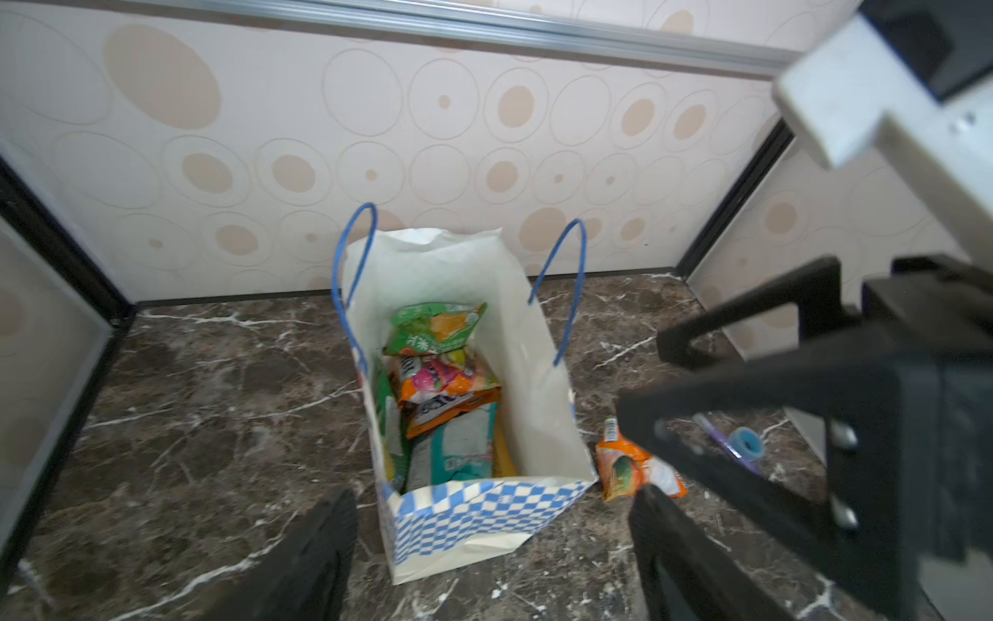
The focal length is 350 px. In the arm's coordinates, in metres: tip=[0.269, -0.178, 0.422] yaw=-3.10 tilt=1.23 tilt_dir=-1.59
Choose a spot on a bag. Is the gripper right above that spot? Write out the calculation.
Bag: at (453, 525)
Where the gripper would land: below the image
Offset right in the image ≈ 0.006 m
Offset up in the image ≈ 0.043 m
Image right, in the arm's axes = (cos(yaw), sin(yaw)) = (cos(-3.10), sin(-3.10)) = (-0.999, -0.042)
Image up, in the arm's axes = (-sin(yaw), cos(yaw)) = (0.042, -0.999)
Move = offset right · image right + offset up · image up = 0.006 · (-0.999, -0.042) + 0.043 · (0.042, -0.999) = (-0.004, -0.043) m
New position = tip + move = (0.269, -0.178) + (-0.004, -0.043) = (0.265, -0.221) m
Distance to move = √((-0.004)² + (-0.043)²) = 0.043 m
Lined up (within 0.02 m)? 0.043 ≥ 0.02, so no
